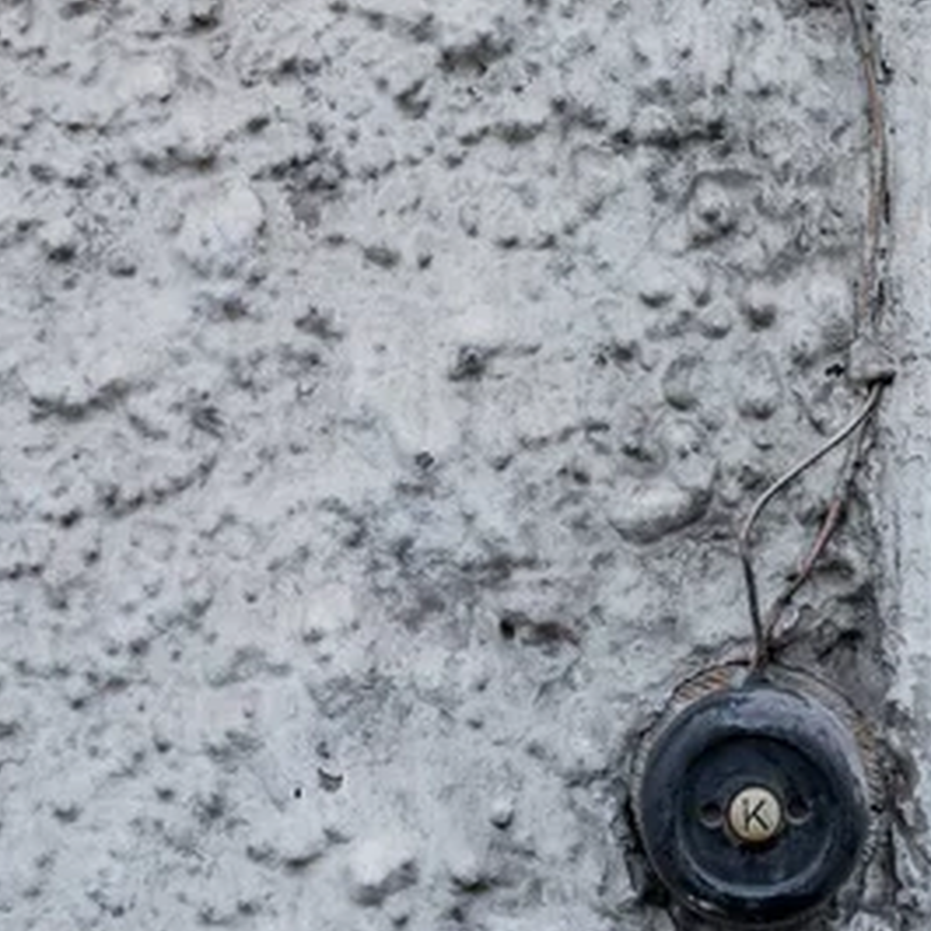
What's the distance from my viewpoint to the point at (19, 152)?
around 88.0 cm
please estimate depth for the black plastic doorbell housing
around 85.6 cm
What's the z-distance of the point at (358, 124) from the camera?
around 87.9 cm
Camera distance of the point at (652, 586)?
around 87.3 cm
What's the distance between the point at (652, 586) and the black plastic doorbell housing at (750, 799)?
around 5.8 cm
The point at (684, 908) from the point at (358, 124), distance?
around 20.7 cm
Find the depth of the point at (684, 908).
around 86.5 cm
